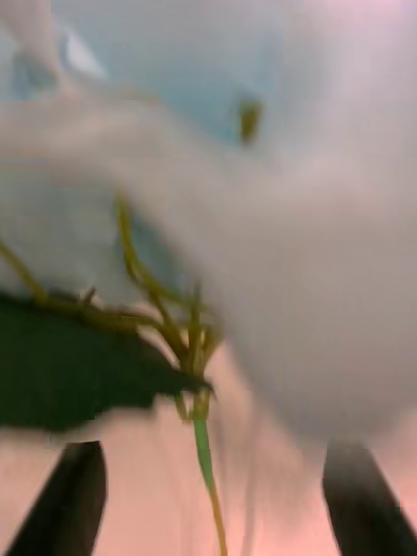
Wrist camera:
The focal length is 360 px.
> Distance between point (391, 457) and the blurred stem at (203, 455) please
Give it in inches.
2.7 in
> Give me the depth of the blurred stem at (203, 455). Give it in inches.
5.6 in
> Which of these is closer to the viewer: point (293, 34) or point (345, 417)?
point (293, 34)
> the depth at point (223, 339)? Give it in inches.
5.2 in
